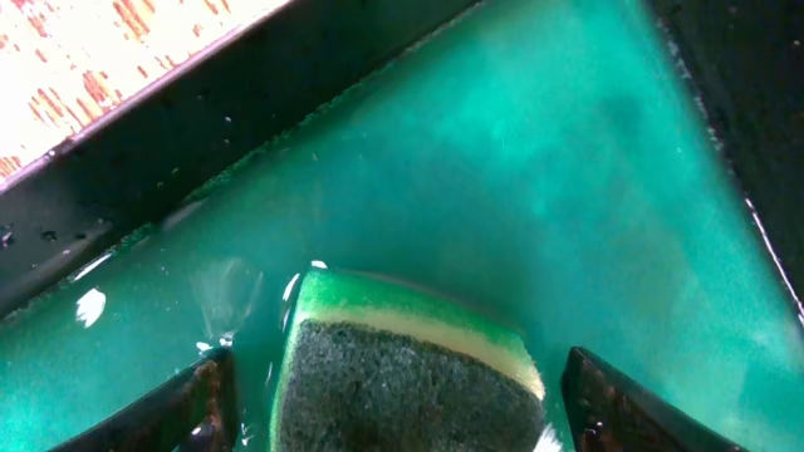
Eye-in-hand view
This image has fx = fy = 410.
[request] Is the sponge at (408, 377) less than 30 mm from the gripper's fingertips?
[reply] Yes.
